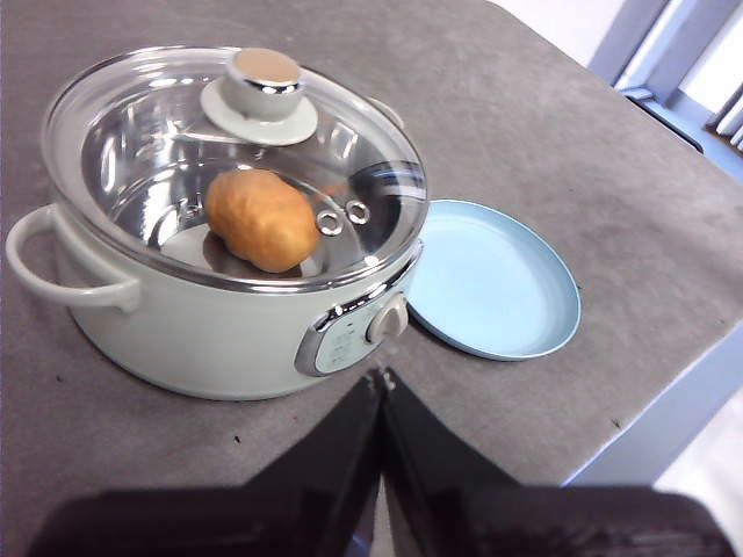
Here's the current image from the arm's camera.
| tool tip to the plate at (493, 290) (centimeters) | 40.2 |
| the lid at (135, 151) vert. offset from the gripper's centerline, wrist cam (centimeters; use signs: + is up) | +2.6 |
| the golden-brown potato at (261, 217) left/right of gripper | left |
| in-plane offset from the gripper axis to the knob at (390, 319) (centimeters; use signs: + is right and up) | (+0.7, -7.4) |
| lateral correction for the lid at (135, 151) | left |
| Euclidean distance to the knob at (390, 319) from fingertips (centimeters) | 21.2 |
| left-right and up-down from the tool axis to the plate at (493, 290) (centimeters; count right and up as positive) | (+11.2, -12.0) |
